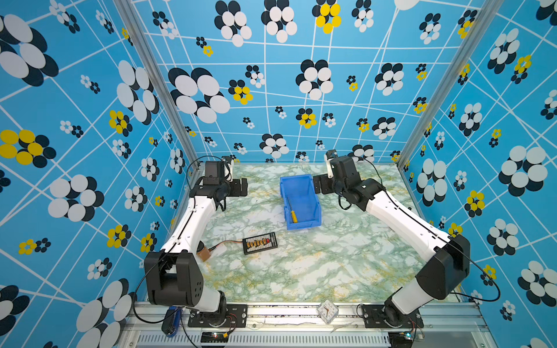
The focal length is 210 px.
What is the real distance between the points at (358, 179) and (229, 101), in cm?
69.5
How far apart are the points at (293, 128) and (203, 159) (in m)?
0.557
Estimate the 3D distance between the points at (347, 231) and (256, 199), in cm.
46.4
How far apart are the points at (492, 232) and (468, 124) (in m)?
0.398
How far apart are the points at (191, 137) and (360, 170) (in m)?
0.930
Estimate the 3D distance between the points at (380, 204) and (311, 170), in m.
0.682
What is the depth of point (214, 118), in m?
1.041
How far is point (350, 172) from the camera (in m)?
0.607
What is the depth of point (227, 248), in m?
0.912
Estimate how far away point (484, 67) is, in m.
0.737
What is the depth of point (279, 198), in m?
1.070
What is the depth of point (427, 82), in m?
0.899
